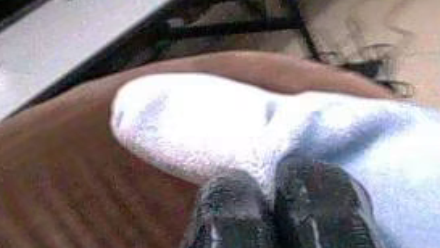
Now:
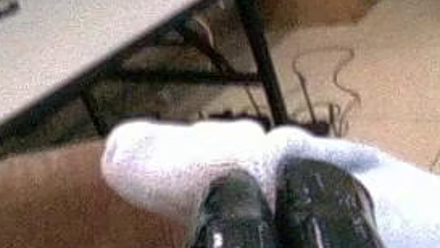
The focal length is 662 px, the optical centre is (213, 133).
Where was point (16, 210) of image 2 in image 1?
[84, 121]
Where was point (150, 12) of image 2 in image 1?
out of view
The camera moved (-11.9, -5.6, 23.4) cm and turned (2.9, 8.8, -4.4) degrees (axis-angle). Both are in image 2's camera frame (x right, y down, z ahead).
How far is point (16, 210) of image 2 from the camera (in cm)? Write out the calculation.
Same point in image 1: (84, 121)
Lens distortion: small
With the camera's turn undone = (84, 121) rotated by (-2.9, -8.8, 4.4) degrees = (-26, 140)
Parallax in y = 140 - 210 = -70 px
Pixels from centre = 140 - 133 = 7 px
Depth = (focal length × move down - pixels from centre × move ahead) / parallax = (662 × (-5.6) - 7 × 23.4) / (-70) = (-3707.2 - 163.8) / (-70) = -3871 / (-70) = 55.3 cm
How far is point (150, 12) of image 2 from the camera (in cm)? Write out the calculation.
Same point in image 1: out of view, so can't triangulate
Depth by eye ≈ 97.3 cm
